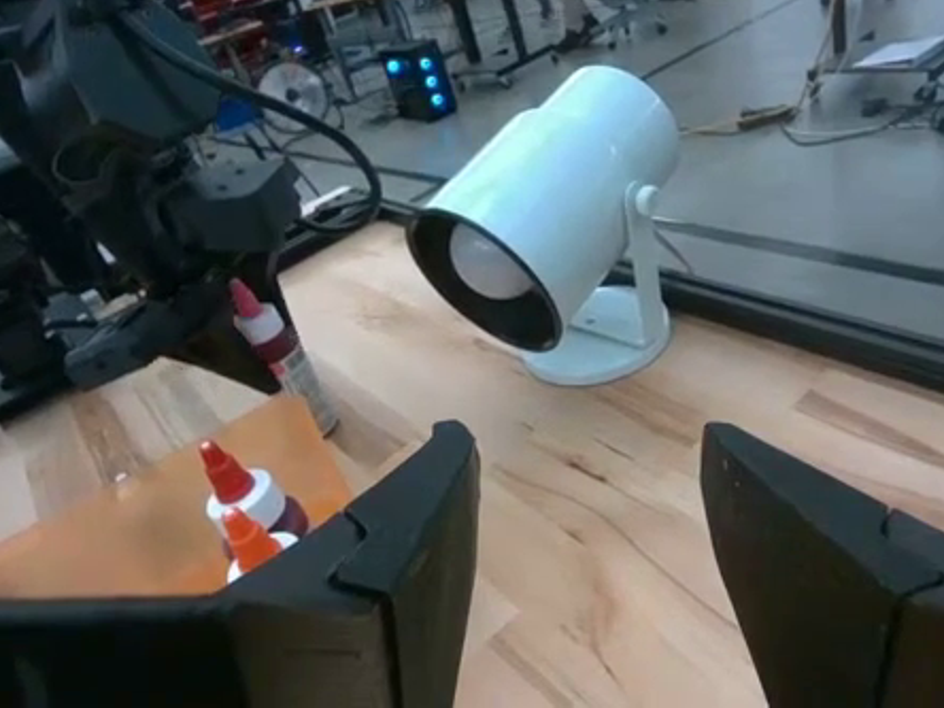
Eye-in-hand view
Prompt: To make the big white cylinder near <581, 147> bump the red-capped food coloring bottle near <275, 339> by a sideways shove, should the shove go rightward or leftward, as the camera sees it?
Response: leftward

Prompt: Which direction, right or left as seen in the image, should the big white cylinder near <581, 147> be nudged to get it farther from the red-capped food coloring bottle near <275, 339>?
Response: right

